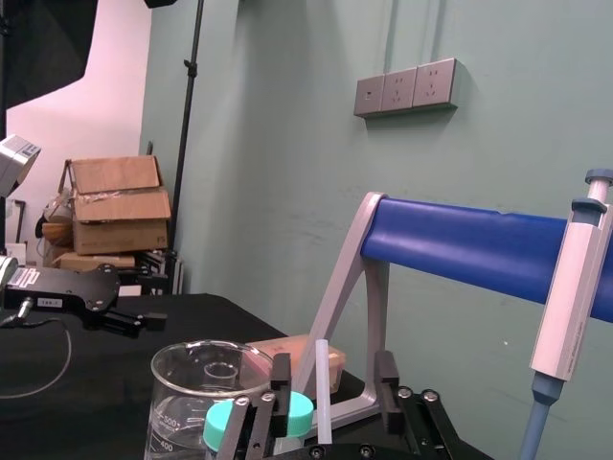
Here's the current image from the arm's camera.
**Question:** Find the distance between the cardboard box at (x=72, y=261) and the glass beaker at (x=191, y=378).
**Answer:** 168.0 cm

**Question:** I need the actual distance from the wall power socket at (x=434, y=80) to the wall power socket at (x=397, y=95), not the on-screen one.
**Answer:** 9.2 cm

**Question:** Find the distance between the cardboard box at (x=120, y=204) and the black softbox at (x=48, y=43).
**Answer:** 77.1 cm

